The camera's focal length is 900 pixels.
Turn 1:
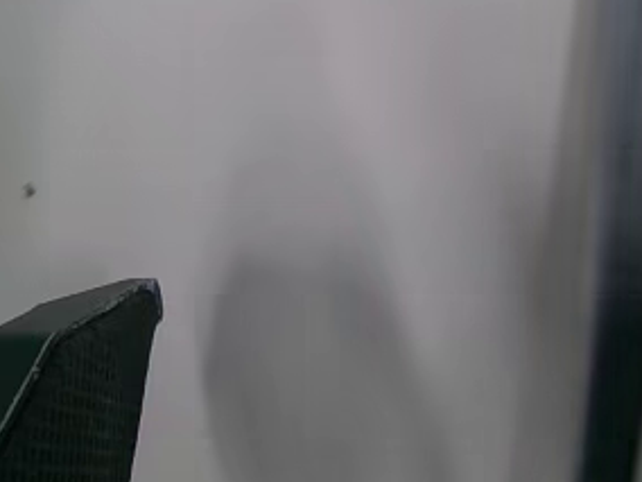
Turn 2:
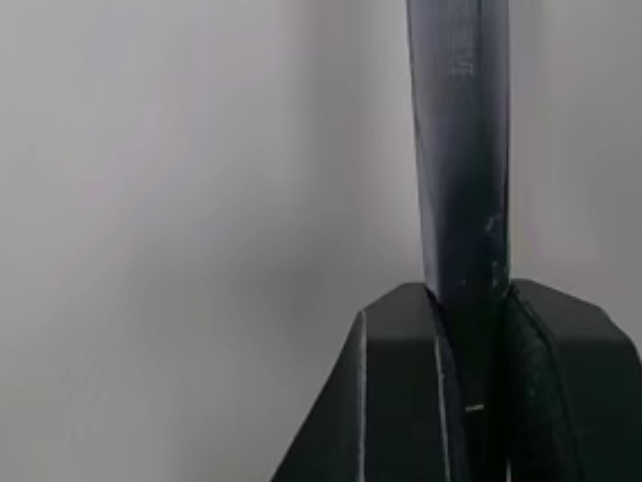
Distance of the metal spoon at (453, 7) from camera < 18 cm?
yes
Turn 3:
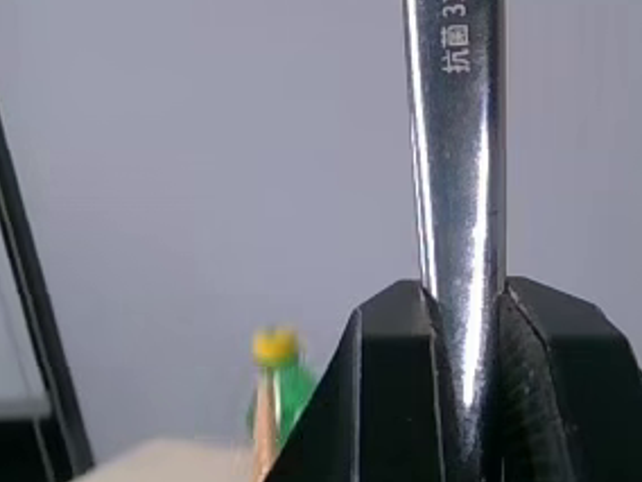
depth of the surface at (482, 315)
The distance between the lens and the surface at (482, 315) is 9.2 cm.
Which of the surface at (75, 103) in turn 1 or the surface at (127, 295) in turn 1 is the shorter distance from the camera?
Weighing the surface at (75, 103) in turn 1 against the surface at (127, 295) in turn 1 for camera distance, the nearer is the surface at (127, 295) in turn 1.
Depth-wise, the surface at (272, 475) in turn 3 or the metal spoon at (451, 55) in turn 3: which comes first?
Between the metal spoon at (451, 55) in turn 3 and the surface at (272, 475) in turn 3, the nearer to the camera turns out to be the surface at (272, 475) in turn 3.
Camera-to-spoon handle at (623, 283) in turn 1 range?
The distance between the lens and the spoon handle at (623, 283) in turn 1 is 11.4 cm.
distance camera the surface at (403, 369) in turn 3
In camera coordinates, the surface at (403, 369) in turn 3 has a depth of 7.5 cm.
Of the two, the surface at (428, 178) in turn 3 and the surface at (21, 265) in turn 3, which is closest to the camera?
Comparing the surface at (428, 178) in turn 3 with the surface at (21, 265) in turn 3, the nearer to the camera is the surface at (428, 178) in turn 3.
